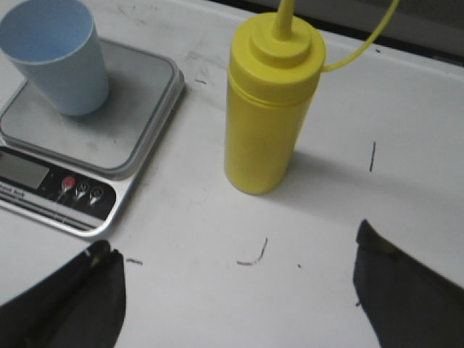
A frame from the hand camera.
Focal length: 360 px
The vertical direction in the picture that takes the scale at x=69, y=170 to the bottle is up.
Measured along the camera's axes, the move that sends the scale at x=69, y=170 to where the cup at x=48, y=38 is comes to 0.4 inches to the left, 4.6 inches up and 0.8 inches back.
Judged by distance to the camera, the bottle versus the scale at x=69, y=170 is closer.
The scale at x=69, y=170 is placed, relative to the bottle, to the left in this shot.
